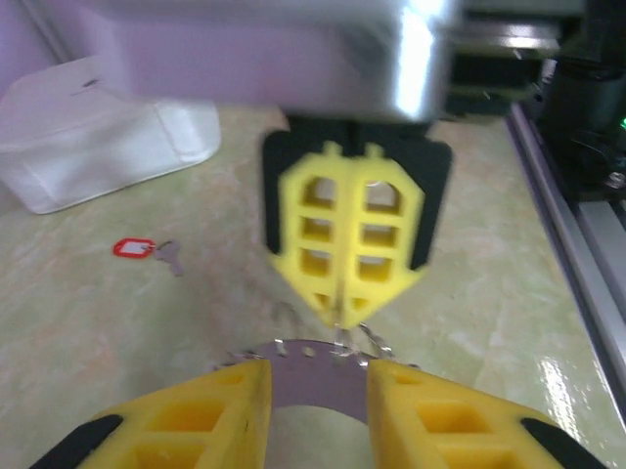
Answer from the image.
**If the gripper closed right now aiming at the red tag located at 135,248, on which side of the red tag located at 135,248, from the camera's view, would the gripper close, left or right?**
right

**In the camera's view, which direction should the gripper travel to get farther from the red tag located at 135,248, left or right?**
right

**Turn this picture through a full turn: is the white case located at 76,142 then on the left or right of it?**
left

